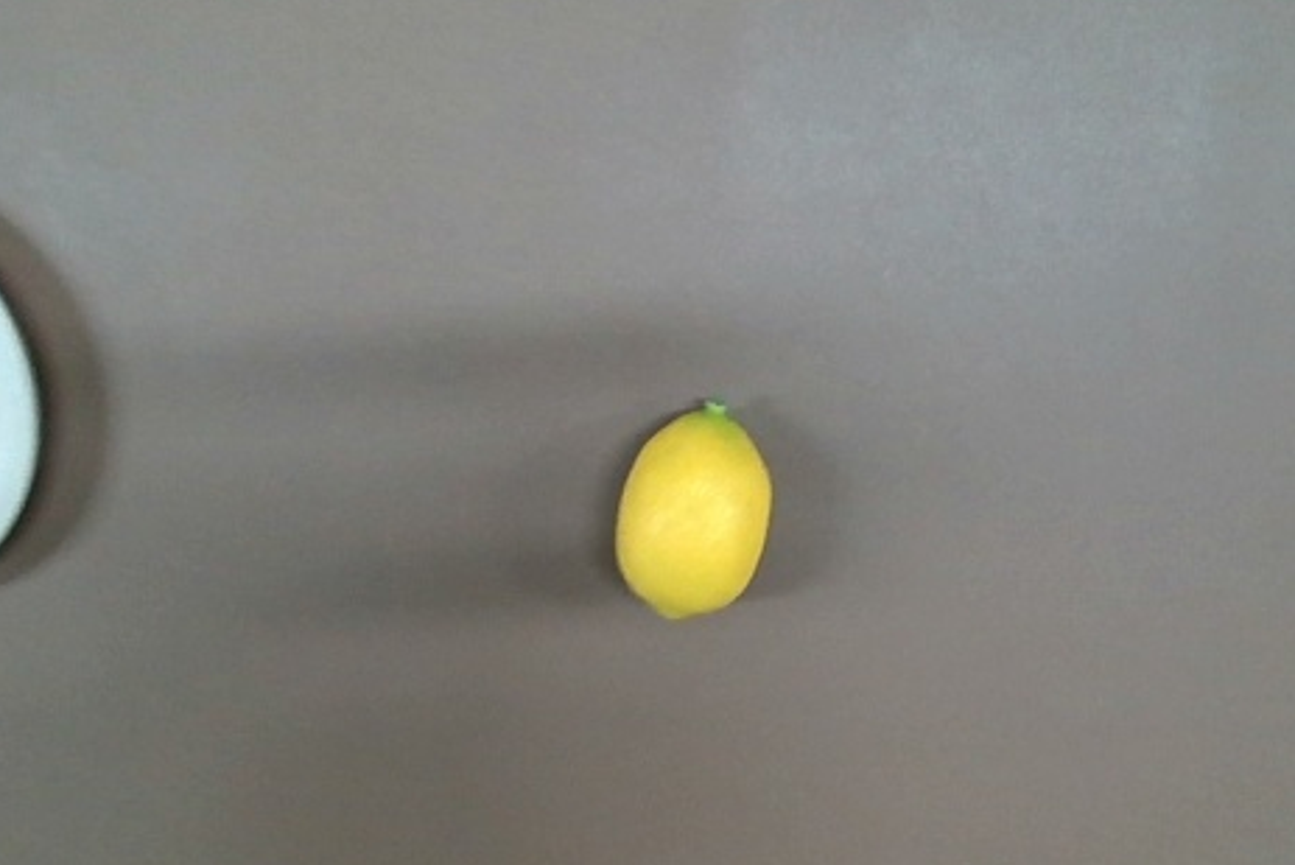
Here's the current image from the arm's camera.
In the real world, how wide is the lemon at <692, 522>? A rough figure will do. 0.06 m
